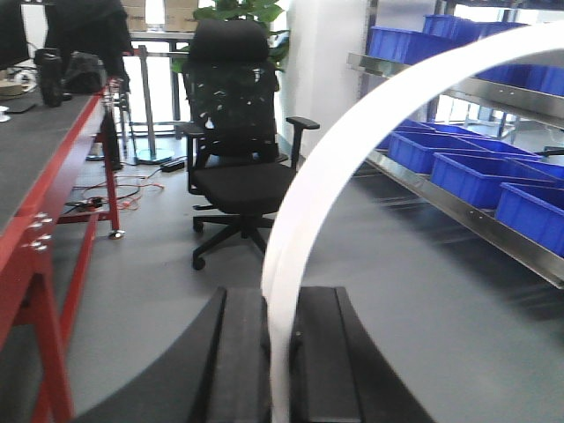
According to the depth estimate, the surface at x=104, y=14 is 213 centimetres from the camera.
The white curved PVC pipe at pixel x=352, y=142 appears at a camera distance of 9 centimetres.
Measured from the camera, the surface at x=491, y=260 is 219 centimetres away.
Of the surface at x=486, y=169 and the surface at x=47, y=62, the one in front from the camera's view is the surface at x=47, y=62.
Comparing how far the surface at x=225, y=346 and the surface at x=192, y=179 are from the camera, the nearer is the surface at x=225, y=346.
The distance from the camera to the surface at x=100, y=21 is 217 centimetres.
